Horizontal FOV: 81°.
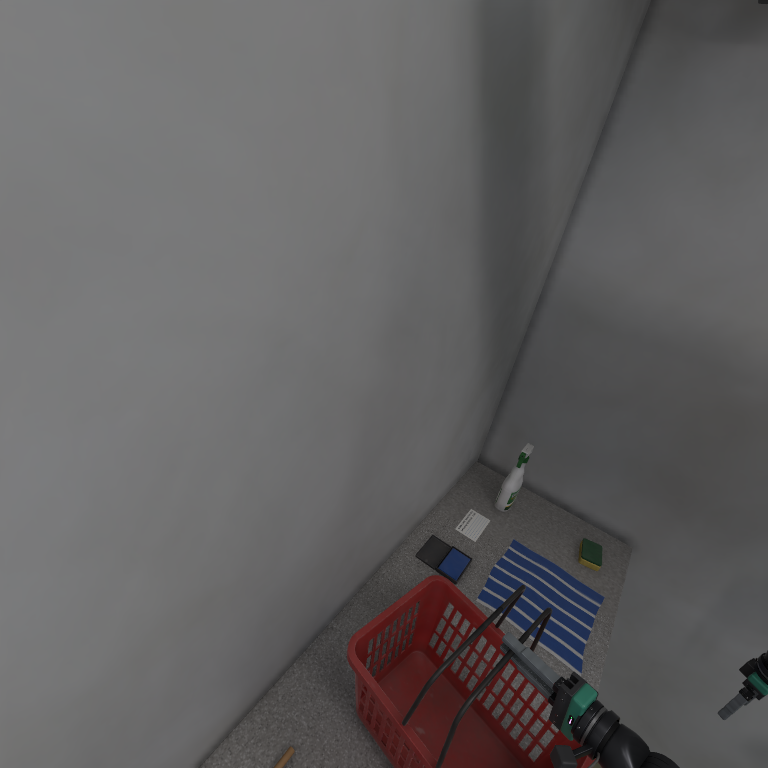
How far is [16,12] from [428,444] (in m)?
1.07

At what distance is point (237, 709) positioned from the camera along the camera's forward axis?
0.90 meters

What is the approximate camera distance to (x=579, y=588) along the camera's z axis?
4.538ft

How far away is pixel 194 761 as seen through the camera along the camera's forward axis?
837mm

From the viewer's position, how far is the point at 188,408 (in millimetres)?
454

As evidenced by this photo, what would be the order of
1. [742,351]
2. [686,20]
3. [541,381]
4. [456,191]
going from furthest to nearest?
[541,381] → [742,351] → [686,20] → [456,191]

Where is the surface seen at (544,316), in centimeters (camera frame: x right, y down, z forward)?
(54.5, -22.9, 152.4)

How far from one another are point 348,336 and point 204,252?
275 millimetres

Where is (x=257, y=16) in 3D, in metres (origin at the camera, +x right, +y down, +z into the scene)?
(-0.096, -0.280, 0.342)

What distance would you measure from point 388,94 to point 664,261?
3.670 feet

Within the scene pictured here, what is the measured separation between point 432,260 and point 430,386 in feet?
1.10

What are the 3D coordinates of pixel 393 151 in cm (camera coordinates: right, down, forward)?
(1.2, -28.3, 54.6)

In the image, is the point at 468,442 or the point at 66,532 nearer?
the point at 66,532

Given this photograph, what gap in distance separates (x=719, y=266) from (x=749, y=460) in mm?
578

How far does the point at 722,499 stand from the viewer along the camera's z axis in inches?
54.93

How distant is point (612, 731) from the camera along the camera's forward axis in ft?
2.03

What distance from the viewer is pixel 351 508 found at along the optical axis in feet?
3.08

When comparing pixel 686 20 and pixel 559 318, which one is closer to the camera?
pixel 686 20

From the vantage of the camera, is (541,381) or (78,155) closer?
(78,155)

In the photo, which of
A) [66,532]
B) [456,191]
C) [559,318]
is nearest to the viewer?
[66,532]

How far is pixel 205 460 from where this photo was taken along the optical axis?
508 mm

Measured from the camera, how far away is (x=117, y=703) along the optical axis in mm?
568

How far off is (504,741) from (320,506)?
27.38 inches
